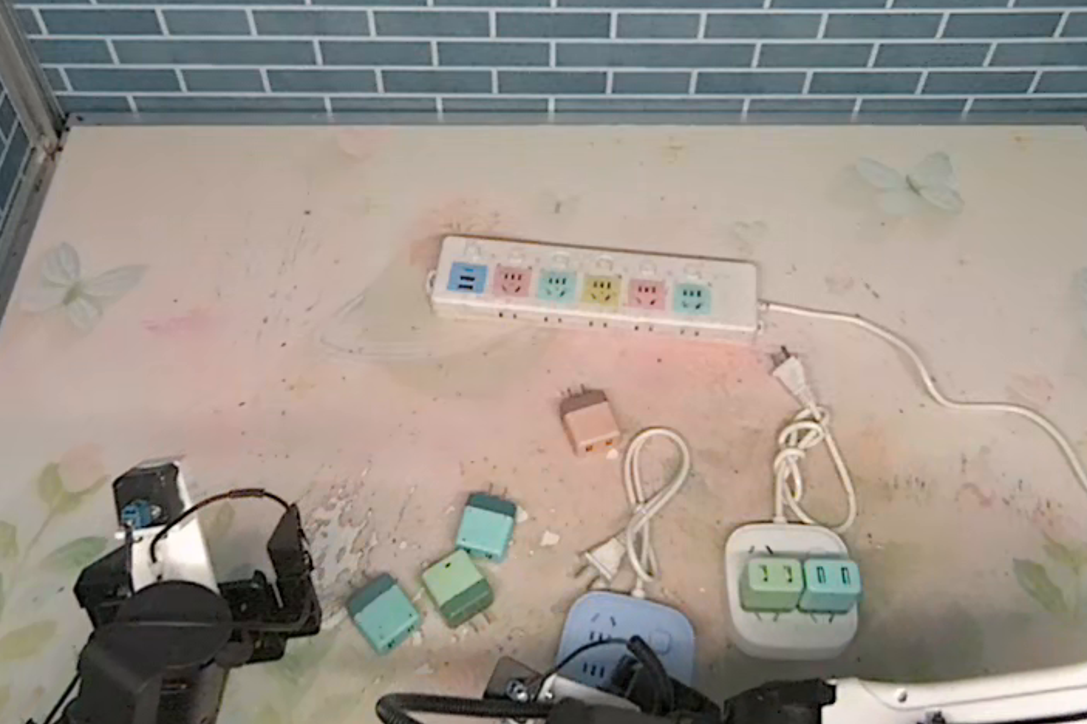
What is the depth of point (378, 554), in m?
0.927
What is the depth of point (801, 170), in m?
1.207
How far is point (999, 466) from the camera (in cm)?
98.0
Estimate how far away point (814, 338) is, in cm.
105.7
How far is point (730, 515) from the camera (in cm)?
94.6
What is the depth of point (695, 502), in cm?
95.3
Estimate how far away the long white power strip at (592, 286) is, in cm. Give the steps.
Real size ≈ 31.0 cm
Edges: (427, 274), (758, 299)
Size in the image = sqrt((758 - 427)^2 + (299 - 274)^2) = 332 px
Focal length ≈ 1140 px
Depth = focal length * real size / size in the image = 1140 * 31.0 / 332 = 106.4 cm
